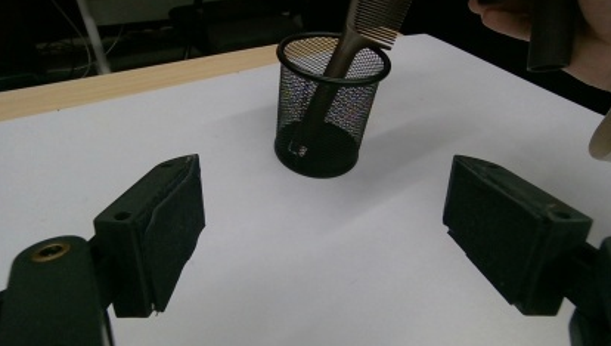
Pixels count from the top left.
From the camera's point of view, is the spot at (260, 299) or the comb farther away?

comb

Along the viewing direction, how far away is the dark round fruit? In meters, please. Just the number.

No dark round fruit visible

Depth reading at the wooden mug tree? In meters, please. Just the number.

Not in the image

